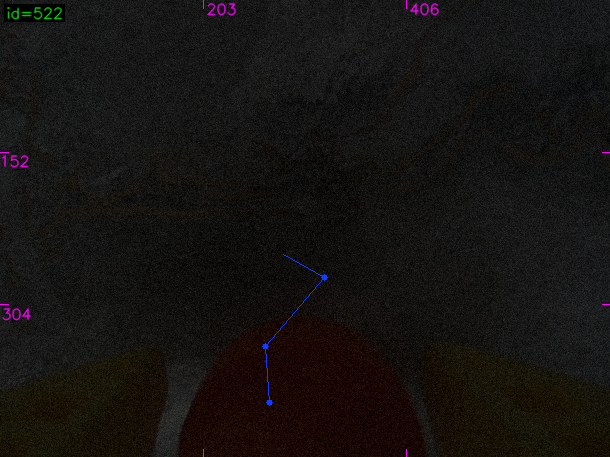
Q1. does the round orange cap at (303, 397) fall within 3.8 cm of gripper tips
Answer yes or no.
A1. Yes

